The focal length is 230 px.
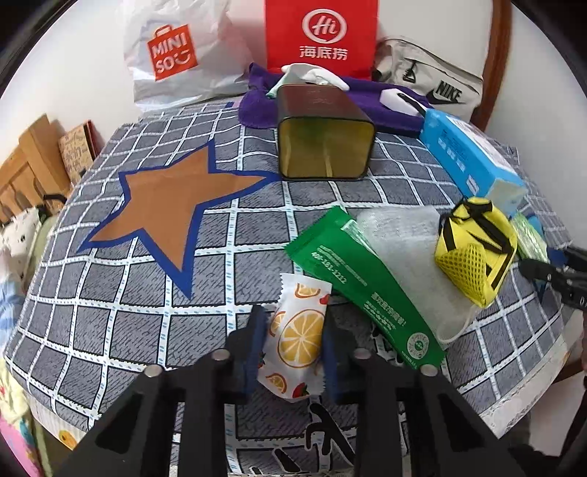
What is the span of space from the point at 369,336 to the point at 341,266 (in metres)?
0.045

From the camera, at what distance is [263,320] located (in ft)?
0.341

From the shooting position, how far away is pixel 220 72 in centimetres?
28.9

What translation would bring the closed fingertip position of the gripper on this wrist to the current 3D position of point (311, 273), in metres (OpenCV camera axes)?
(0.013, -0.024, 0.002)

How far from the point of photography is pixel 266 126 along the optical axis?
252mm

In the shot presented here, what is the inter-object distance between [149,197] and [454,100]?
659mm

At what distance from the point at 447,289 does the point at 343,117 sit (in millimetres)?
150

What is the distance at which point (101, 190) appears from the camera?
0.187 meters

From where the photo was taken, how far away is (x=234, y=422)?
0.087 m

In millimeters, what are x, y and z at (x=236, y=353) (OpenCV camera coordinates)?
(-20, 38, 78)

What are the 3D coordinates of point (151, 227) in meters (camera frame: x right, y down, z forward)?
(-0.114, -0.023, 0.160)

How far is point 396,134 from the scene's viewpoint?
0.269 m

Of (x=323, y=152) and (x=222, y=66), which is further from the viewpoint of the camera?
(x=222, y=66)

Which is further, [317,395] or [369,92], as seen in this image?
[369,92]

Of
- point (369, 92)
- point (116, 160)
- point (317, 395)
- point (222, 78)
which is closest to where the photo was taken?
point (317, 395)

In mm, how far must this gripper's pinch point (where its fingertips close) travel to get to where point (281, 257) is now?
36

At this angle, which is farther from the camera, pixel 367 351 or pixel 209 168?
pixel 209 168

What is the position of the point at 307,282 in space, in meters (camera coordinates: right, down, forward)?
(0.009, 0.014, 0.114)

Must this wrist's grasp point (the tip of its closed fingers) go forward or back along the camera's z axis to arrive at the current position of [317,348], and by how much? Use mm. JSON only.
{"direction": "back", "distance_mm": 35}

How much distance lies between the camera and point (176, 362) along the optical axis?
105 mm

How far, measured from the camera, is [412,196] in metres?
0.190

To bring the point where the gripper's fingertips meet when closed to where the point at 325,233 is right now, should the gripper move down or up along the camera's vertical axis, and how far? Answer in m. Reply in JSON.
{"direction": "up", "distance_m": 0.049}

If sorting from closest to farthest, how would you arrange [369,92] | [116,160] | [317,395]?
[317,395]
[116,160]
[369,92]

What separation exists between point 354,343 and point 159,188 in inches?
8.32

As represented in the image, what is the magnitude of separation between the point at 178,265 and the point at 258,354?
0.300 feet

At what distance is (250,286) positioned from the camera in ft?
0.440
